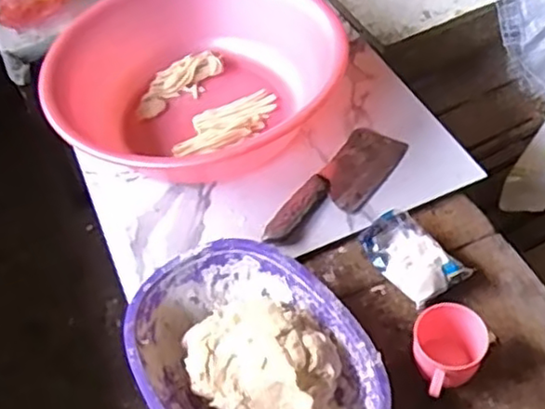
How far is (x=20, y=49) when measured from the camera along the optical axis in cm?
151.2

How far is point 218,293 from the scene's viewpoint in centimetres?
79.2

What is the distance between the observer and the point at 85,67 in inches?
40.08

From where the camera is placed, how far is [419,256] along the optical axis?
0.78 meters

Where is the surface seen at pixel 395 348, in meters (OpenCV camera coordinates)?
(0.141, 0.164, 0.744)

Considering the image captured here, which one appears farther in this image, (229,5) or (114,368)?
(114,368)

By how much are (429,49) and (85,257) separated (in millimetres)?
1057

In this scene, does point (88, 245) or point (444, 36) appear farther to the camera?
point (88, 245)

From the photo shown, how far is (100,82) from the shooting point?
3.377 feet

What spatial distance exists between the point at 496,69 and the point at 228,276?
1041 mm

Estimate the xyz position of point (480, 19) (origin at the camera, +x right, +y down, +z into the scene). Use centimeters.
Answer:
(47.3, -42.1, 148.3)

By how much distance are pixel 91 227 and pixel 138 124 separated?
977mm

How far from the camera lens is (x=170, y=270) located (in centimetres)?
75.9

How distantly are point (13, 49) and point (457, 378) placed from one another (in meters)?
1.26

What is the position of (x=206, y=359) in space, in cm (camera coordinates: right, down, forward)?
(-6.9, 16.3, 69.4)

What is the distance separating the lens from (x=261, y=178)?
0.91m

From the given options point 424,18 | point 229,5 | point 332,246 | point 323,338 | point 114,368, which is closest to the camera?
point 323,338

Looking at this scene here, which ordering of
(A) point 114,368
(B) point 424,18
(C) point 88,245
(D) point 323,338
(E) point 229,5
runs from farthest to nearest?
(C) point 88,245
(A) point 114,368
(B) point 424,18
(E) point 229,5
(D) point 323,338

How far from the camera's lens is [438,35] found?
4.846 ft

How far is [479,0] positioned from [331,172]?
805 mm

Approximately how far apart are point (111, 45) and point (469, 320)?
2.225ft

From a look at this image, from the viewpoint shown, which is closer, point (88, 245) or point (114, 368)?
point (114, 368)

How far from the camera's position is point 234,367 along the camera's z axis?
2.261 feet
